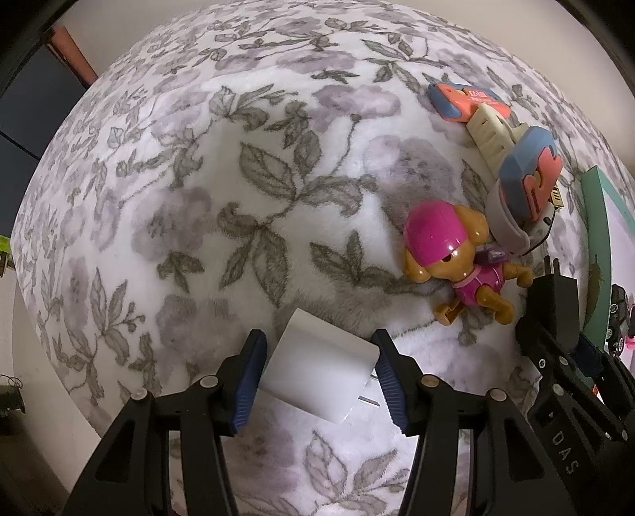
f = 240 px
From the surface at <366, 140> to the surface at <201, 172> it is 11.4 centimetres.
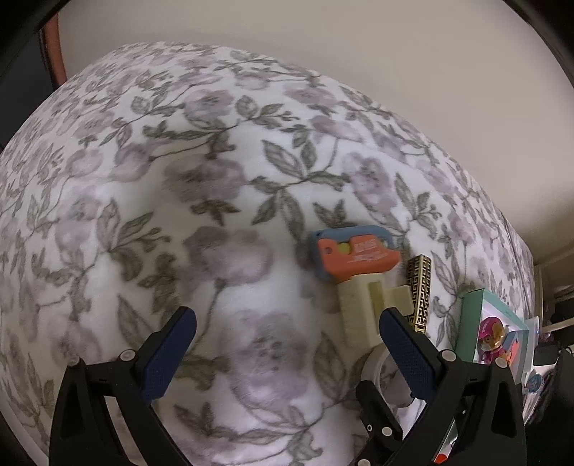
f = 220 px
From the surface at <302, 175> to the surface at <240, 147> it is 6.5 centimetres.
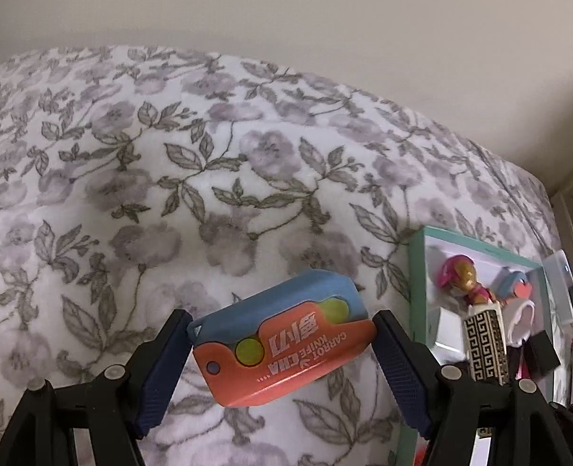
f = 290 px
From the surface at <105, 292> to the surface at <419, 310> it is 27.1 centimetres.
